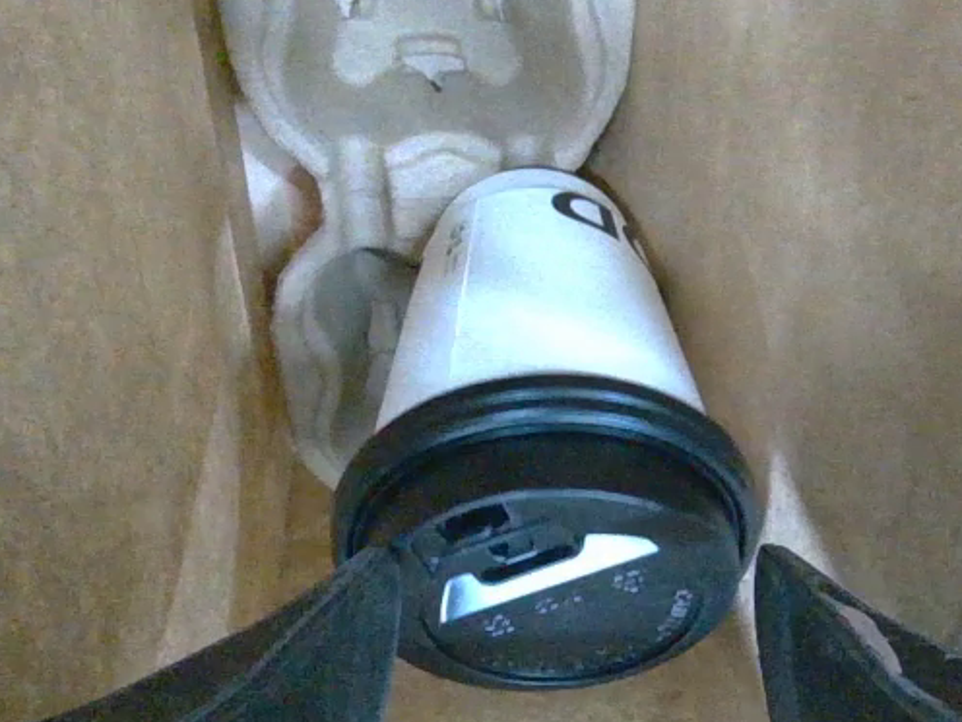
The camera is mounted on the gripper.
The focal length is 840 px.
(1) Is the gripper's aim off the round black lid at (549,490) by no more than 3 centimetres?
Solution: Yes.
(2) distance from camera to the round black lid at (549,490) (cm)? Spell it out.
Solution: Fourteen centimetres.
